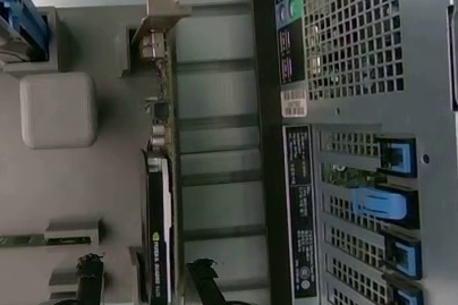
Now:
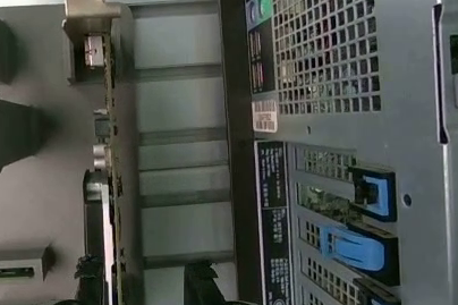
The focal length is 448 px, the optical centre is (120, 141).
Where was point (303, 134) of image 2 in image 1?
[332, 115]
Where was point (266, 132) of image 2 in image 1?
[296, 116]
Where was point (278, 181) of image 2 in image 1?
[303, 162]
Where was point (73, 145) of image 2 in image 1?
[124, 130]
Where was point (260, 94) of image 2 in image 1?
[289, 84]
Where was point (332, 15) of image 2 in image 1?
[361, 14]
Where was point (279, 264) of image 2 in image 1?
[304, 235]
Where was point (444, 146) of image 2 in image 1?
[456, 113]
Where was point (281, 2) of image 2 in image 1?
[312, 4]
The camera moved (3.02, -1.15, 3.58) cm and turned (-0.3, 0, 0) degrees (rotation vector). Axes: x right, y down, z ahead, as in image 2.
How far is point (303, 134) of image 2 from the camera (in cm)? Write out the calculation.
Same point in image 1: (332, 115)
Lens distortion: small
Corrected for the turn = (332, 115) rotated by (0.3, 0, 0) degrees = (332, 113)
Disparity in x = 332 − 303 = 29 px
Pixels from centre = 332 − 120 = 212 px
Depth = (focal length × move right − pixels from centre × move ahead) ÷ disparity = (448 × 3.02 − 212 × 3.58) ÷ 29 = (1352.96 − 758.96) ÷ 29 = 594 ÷ 29 = 20.5 cm
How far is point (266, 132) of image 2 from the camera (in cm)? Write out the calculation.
Same point in image 1: (296, 116)
Lens distortion: small
Corrected for the turn = (296, 116) rotated by (0.3, 0, 0) degrees = (296, 114)
Disparity in x = 296 − 266 = 30 px
Pixels from centre = 296 − 120 = 176 px
Depth = (focal length × move right − pixels from centre × move ahead) ÷ disparity = (448 × 3.02 − 176 × 3.58) ÷ 30 = (1352.96 − 630.08) ÷ 30 = 722.88 ÷ 30 = 24.1 cm
